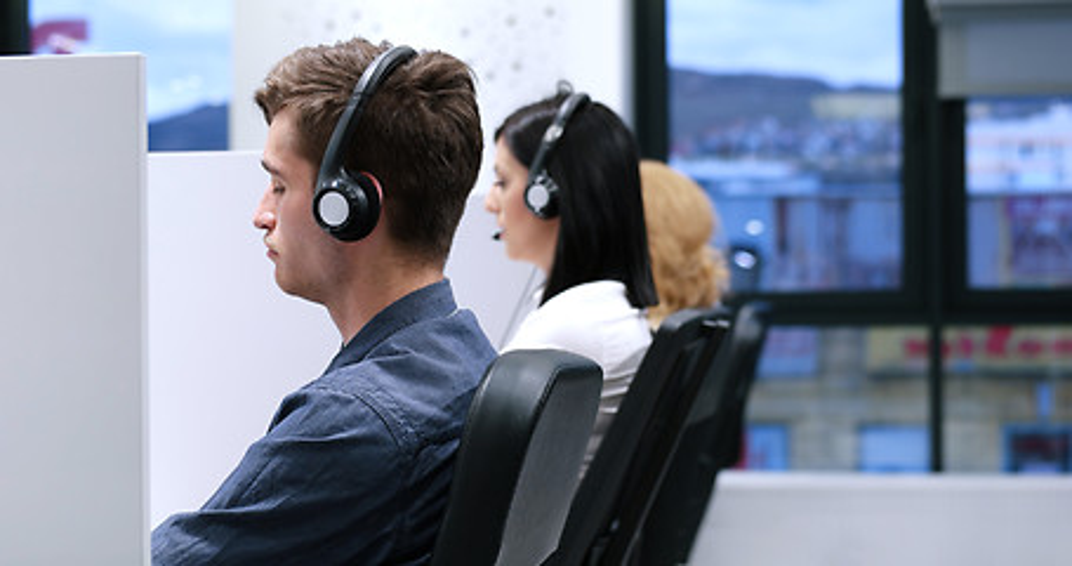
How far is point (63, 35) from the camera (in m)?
6.062
